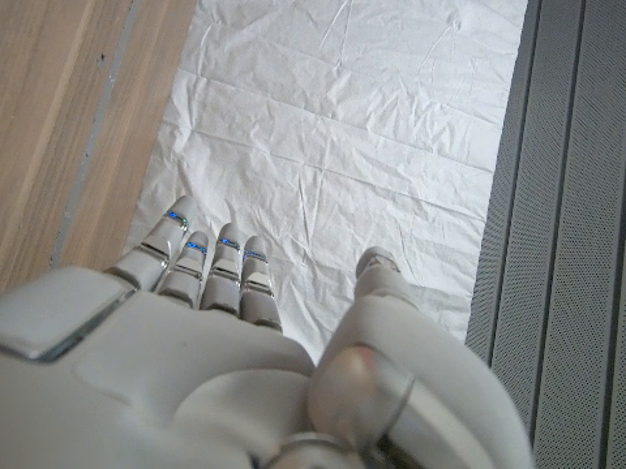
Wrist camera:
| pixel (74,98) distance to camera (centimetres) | 22.6 |
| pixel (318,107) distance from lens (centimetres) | 68.0 |
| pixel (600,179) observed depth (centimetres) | 136.4 |
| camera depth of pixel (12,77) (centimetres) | 15.3 |
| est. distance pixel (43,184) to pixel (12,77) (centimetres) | 8.4 |
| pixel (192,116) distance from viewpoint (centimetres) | 56.8 |
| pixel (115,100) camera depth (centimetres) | 30.7 |
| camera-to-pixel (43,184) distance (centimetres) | 20.8 |
